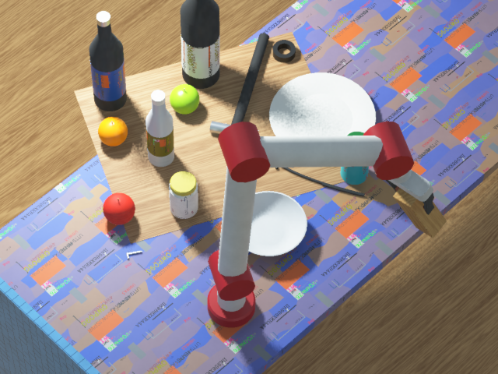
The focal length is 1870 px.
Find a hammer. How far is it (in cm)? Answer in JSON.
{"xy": [247, 86], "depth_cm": 431.4}
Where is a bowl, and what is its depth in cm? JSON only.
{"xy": [276, 224], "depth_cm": 413.4}
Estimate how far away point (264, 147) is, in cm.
352.4
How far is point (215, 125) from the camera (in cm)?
425.1
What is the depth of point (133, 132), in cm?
426.9
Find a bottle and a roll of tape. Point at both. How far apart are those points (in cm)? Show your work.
Bottle: at (107, 67), depth: about 416.1 cm
Roll of tape: at (282, 56), depth: about 437.0 cm
Gap in the image plane: about 39.4 cm
Depth gap = 437.0 - 416.1 = 20.9 cm
Total distance = sqrt(gap in the image plane^2 + depth gap^2) = sqrt(39.4^2 + 20.9^2) = 44.6 cm
